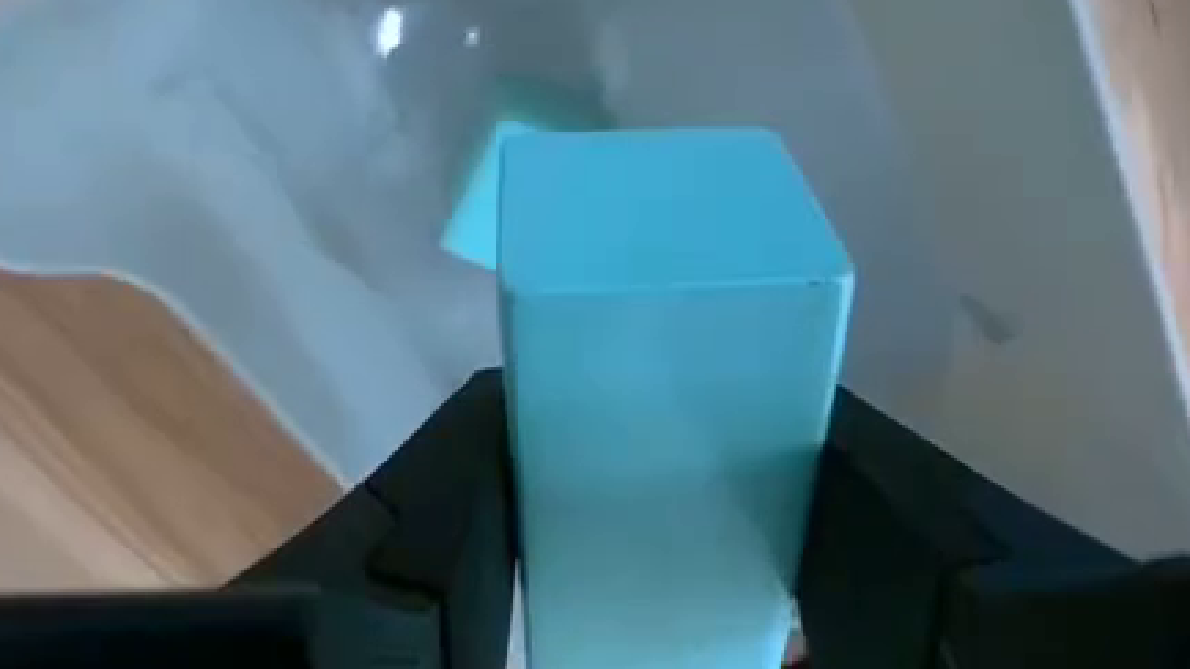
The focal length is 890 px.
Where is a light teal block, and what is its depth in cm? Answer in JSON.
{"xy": [678, 281], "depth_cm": 7.5}
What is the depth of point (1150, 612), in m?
0.043
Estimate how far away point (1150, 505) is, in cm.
17.2
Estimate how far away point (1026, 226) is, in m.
0.171
